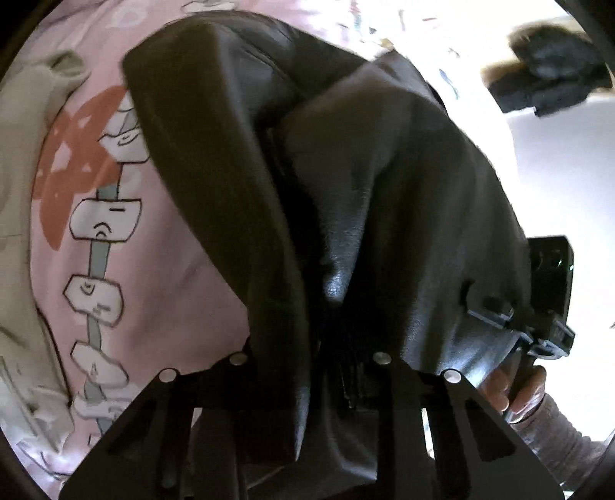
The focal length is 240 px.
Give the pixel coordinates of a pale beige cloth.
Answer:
[19,162]

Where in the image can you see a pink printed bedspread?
[162,277]

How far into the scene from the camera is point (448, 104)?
575 millimetres

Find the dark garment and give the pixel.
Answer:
[346, 185]

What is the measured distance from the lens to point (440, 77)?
0.575 meters

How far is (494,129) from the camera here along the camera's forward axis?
803 millimetres
